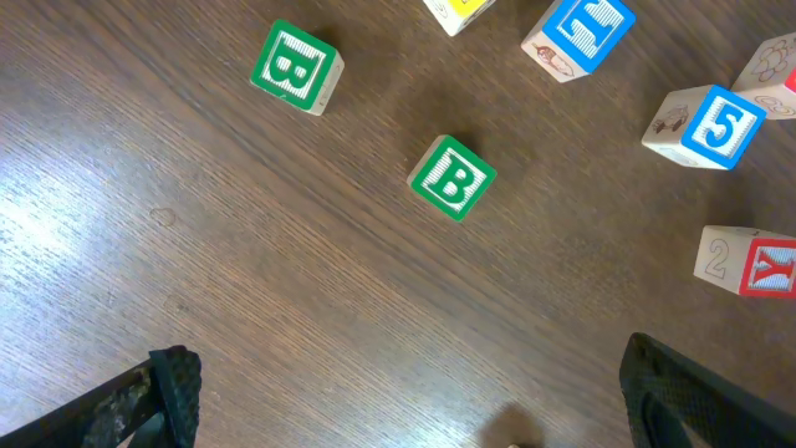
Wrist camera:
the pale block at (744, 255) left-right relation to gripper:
Right.
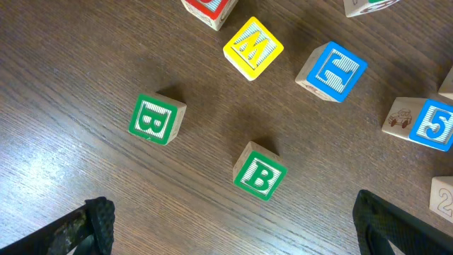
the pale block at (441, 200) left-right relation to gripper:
Right.
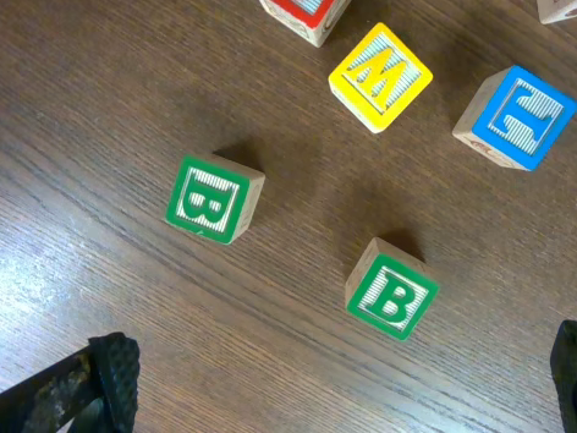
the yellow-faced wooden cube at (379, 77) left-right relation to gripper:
Right.
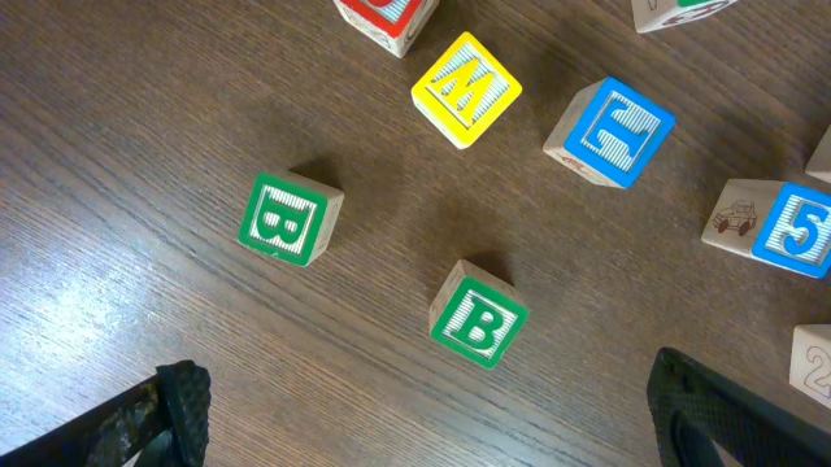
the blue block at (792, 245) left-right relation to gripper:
Right.
